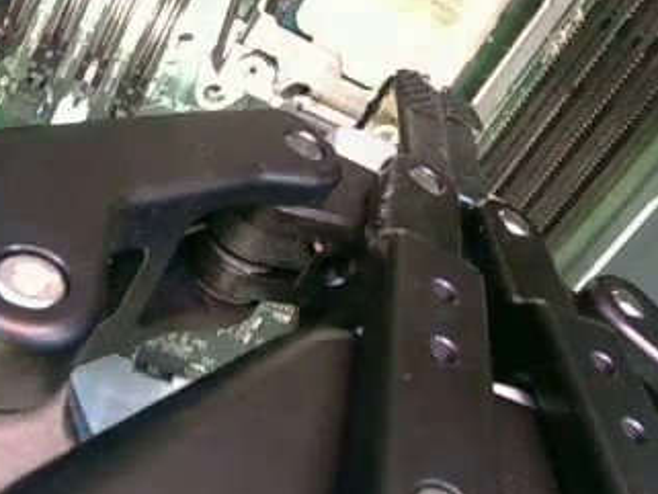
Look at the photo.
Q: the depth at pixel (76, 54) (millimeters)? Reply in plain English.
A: The distance from the camera to pixel (76, 54) is 193 mm.
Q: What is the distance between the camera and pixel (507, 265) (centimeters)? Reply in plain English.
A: From the viewpoint of this photo, pixel (507, 265) is 11.4 cm away.
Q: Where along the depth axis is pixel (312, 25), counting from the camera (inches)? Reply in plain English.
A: Pixel (312, 25) is at a depth of 7.4 in.
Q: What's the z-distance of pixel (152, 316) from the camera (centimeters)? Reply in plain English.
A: The distance from the camera to pixel (152, 316) is 10.1 cm.
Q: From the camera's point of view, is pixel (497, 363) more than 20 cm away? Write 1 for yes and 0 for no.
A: 0
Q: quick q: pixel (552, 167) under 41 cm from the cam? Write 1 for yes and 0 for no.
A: 1
